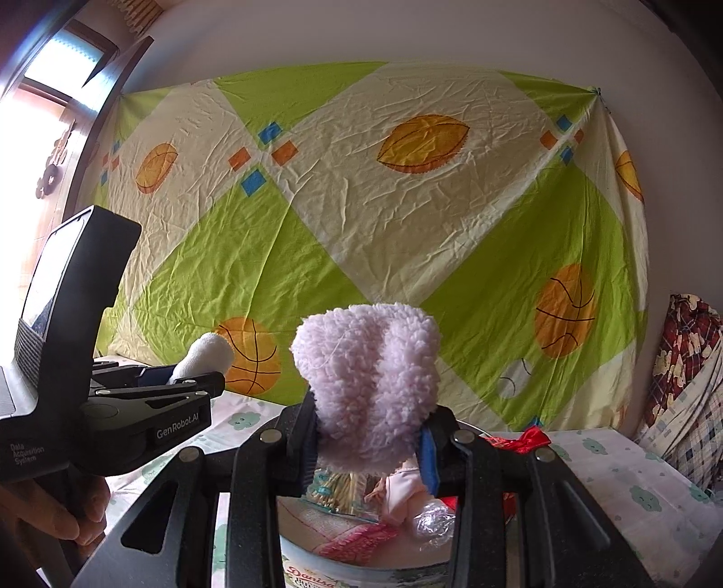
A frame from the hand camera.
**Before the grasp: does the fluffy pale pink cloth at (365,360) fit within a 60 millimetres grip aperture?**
yes

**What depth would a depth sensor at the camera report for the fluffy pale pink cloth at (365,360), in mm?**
approx. 101 millimetres

